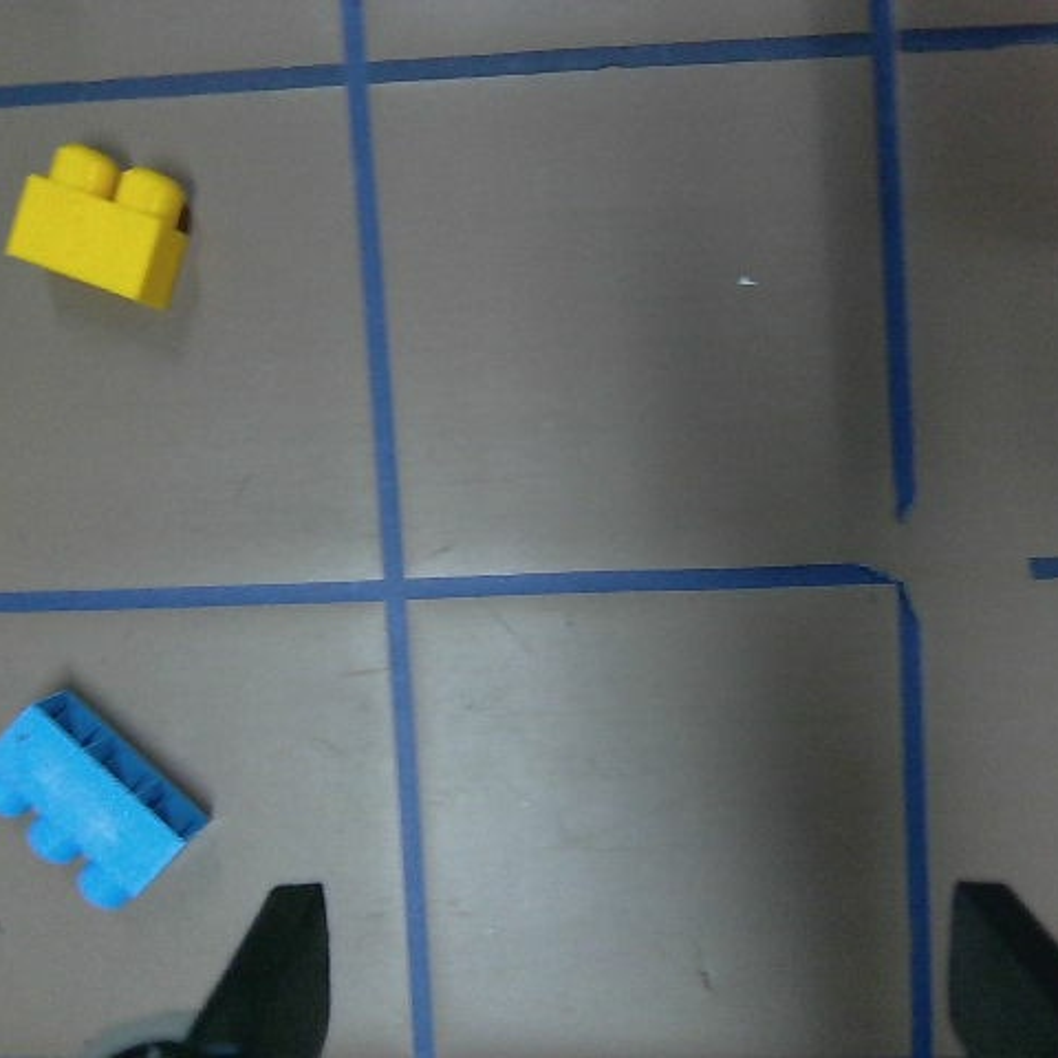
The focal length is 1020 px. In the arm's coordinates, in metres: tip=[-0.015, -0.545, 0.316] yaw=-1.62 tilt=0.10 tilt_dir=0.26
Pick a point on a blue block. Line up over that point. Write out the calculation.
Blue block: at (62, 765)
Spot straight below the gripper: (619, 641)
Error right in the image ≈ -0.256 m
Error up in the image ≈ -0.049 m
Image right, in the arm's axes = (cos(yaw), sin(yaw)) = (cos(-1.62), sin(-1.62)) = (-0.049, -0.999)
Image up, in the arm's axes = (-sin(yaw), cos(yaw)) = (0.999, -0.049)
Move = error right × image right + error up × image up = -0.256 × (-0.049, -0.999) + (-0.049) × (0.999, -0.049) = (-0.036, 0.258) m
Target = tip + move = (-0.015, -0.545) + (-0.036, 0.258) = (-0.051, -0.287) m
Length of the move = √((-0.036)² + 0.258²) = 0.260 m
Lined up to begin with (within 0.02 m)? 0.260 ≥ 0.02, so no
